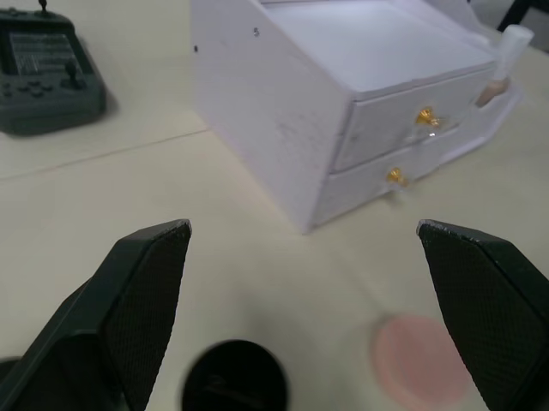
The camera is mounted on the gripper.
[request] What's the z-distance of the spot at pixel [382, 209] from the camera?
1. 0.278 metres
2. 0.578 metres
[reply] 1
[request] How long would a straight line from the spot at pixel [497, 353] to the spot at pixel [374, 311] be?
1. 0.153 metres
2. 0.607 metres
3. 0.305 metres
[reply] 1
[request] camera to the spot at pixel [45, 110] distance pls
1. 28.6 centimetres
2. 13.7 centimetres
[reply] 1
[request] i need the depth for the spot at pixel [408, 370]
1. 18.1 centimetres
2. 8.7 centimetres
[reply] 1
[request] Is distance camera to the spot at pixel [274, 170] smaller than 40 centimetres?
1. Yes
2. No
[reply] 1
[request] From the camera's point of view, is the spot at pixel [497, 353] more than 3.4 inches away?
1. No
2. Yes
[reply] 1
